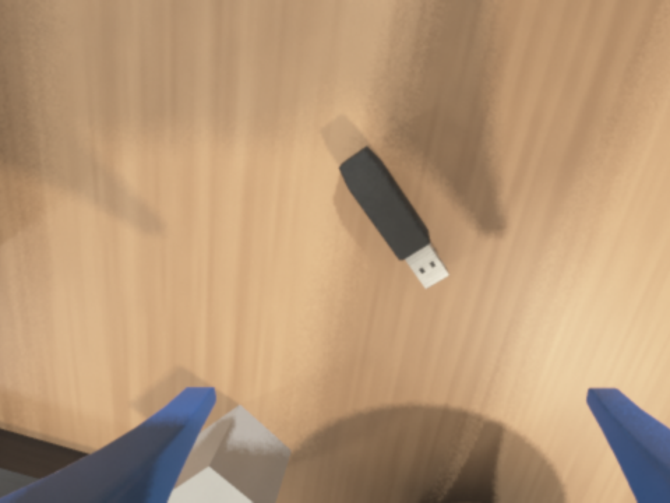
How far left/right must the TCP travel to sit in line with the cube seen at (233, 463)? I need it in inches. left 2.1
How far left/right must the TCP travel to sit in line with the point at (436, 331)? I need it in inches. right 0.5
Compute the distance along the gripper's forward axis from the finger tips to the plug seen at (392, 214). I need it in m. 0.027
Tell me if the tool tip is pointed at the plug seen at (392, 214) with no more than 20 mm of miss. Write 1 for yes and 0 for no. 0
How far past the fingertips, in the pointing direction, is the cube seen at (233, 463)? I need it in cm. 2.1
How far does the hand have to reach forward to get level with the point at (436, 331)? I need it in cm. 4.0
